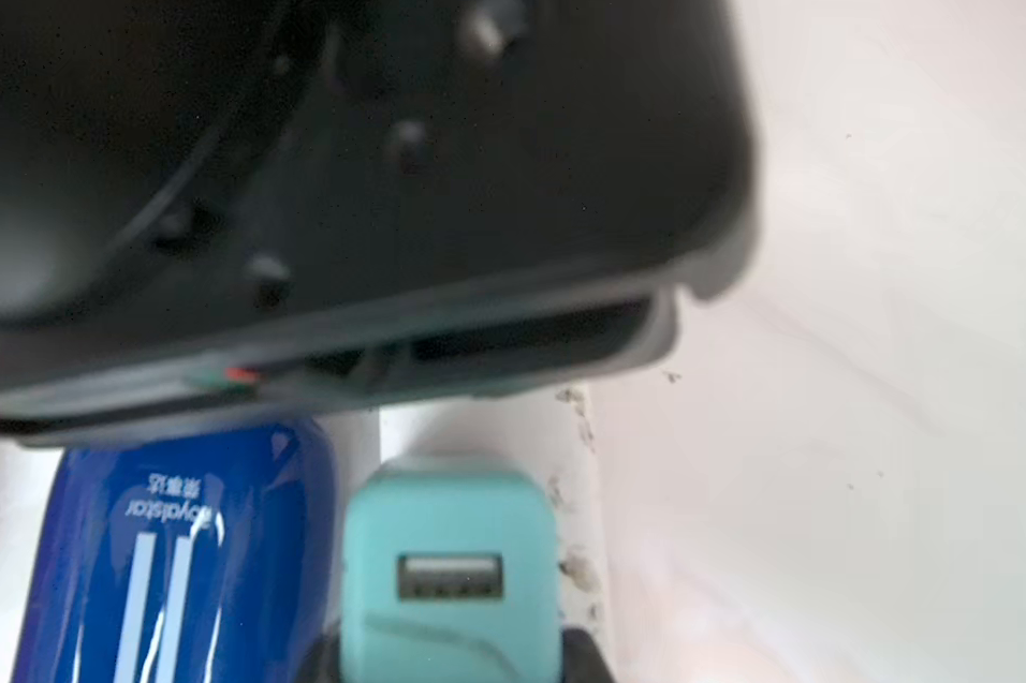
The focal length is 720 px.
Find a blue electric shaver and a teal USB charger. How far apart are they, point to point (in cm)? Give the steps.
Blue electric shaver: at (169, 581), depth ≈ 12.6 cm
Teal USB charger: at (445, 581), depth ≈ 7.5 cm
Offset in the image plane ≈ 5.3 cm
Depth offset = 12.6 - 7.5 = 5.1 cm
Distance = sqrt(offset in the image plane^2 + depth offset^2) = sqrt(5.3^2 + 5.1^2) = 7.4 cm
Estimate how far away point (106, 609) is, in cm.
12.4
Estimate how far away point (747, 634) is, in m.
0.159
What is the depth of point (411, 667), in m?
0.074
